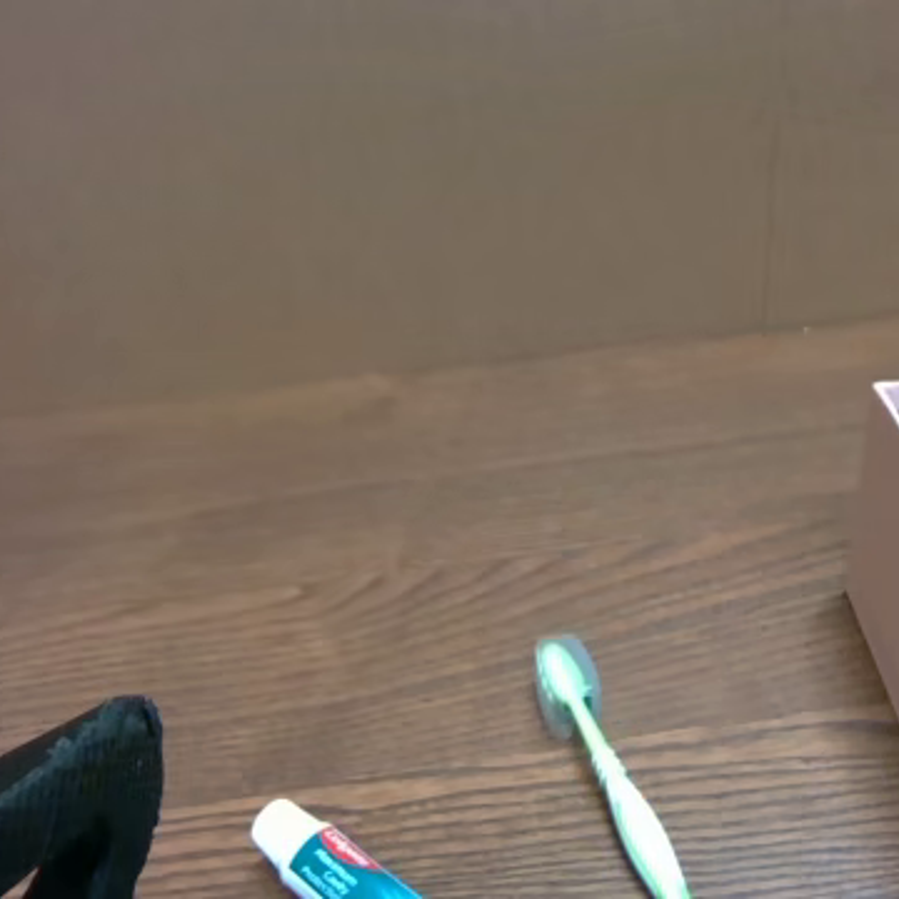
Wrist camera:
Question: By how much, and which way, is the toothpaste tube at (x=320, y=860) off to the side of the gripper in centimetres?
Answer: left 7.4

Question: What is the current distance between the fingertips and the green toothbrush at (x=565, y=670) in centimetres? Number only.
Answer: 22.1

Question: Need the vertical delta between the gripper's pointing axis and the toothpaste tube at (x=320, y=860) in gripper coordinates. In centimetres, please.
Answer: down 14.8

Question: After going 14 cm forward, am I still short of the toothpaste tube at (x=320, y=860)? Reply YES or NO.
Answer: NO

